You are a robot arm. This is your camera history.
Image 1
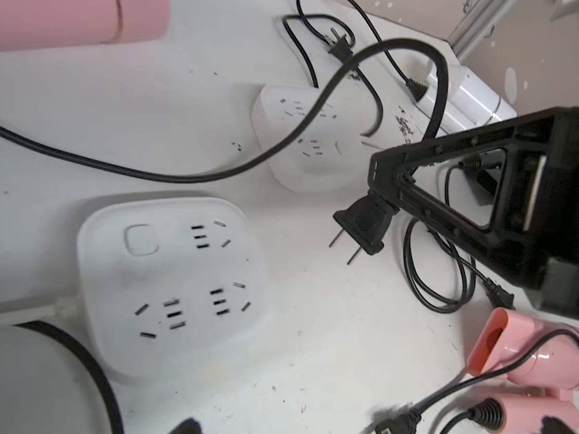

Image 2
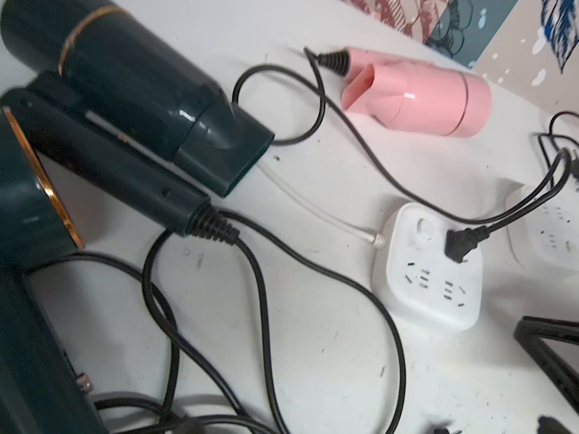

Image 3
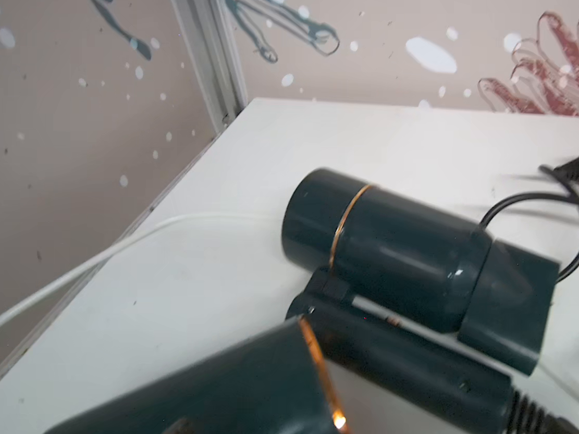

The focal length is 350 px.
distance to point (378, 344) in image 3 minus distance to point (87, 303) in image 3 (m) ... -0.107
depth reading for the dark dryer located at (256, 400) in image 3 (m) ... 0.126
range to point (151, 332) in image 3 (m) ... 0.249
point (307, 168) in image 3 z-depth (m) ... 0.353
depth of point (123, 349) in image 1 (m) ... 0.195
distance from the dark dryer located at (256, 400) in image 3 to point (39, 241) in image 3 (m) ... 0.285
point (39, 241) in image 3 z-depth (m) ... 0.338
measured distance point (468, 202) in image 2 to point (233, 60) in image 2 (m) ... 0.281
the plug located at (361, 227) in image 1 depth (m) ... 0.168
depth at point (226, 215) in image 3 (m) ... 0.315
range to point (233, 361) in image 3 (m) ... 0.140
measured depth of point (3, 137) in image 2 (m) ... 0.197
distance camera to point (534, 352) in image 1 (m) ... 0.276
